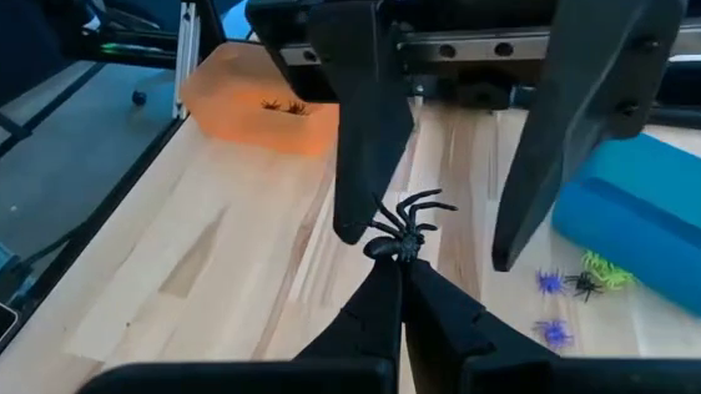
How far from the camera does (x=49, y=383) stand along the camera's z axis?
13.37 inches

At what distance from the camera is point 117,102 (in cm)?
201.9

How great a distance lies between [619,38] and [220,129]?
47.6cm

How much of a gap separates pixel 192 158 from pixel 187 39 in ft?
0.572

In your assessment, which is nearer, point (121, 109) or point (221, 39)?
point (221, 39)

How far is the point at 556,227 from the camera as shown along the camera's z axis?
1.335 ft

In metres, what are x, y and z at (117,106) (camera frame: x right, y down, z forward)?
(-1.116, -0.435, 1.998)

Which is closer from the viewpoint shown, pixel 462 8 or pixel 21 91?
pixel 462 8

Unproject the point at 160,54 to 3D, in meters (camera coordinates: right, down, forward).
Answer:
(-0.299, -0.225, 0.654)

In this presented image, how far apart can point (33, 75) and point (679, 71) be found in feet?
8.570

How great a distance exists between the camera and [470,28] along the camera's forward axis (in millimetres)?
145

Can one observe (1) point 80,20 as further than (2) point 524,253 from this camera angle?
Yes

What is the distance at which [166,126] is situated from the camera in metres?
0.553

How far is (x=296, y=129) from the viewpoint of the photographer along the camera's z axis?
0.471 metres

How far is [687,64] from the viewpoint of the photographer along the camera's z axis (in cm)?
13.5

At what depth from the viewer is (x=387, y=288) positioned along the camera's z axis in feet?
0.278

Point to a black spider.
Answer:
(407, 230)

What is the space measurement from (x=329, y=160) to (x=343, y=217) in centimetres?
38.1
